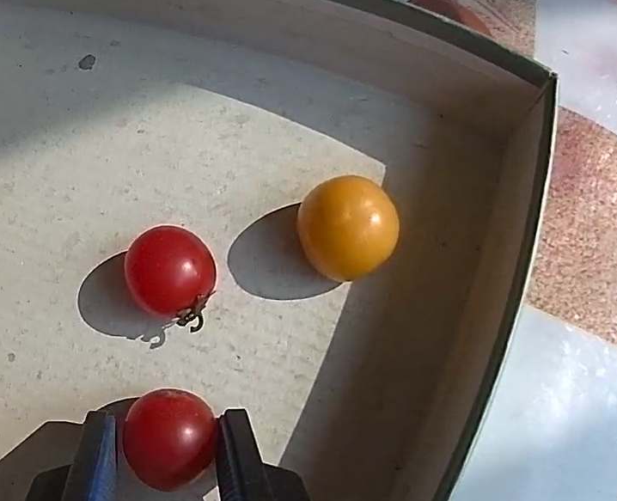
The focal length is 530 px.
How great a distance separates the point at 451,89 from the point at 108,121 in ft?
0.327

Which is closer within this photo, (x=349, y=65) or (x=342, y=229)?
(x=342, y=229)

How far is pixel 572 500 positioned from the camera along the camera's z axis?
12.7 centimetres

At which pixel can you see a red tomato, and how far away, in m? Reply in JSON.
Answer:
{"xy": [169, 438], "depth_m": 0.105}

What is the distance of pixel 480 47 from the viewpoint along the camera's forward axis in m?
0.122

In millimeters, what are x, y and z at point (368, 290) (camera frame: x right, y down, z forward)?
(16, 10, 137)

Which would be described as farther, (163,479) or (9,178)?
(9,178)

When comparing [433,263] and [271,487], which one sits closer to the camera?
[271,487]

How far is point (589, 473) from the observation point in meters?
0.129

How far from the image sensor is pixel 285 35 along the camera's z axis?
0.145m

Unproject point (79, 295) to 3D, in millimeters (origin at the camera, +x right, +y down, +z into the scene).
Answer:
(-61, 12, 133)

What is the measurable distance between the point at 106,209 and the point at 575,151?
14.4 cm

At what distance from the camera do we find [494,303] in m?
0.113

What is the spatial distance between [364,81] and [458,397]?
3.58 inches

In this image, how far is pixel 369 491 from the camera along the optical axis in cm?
12.4

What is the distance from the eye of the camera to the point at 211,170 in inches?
5.64

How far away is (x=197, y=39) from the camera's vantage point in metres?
0.155

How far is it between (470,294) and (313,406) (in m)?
0.050
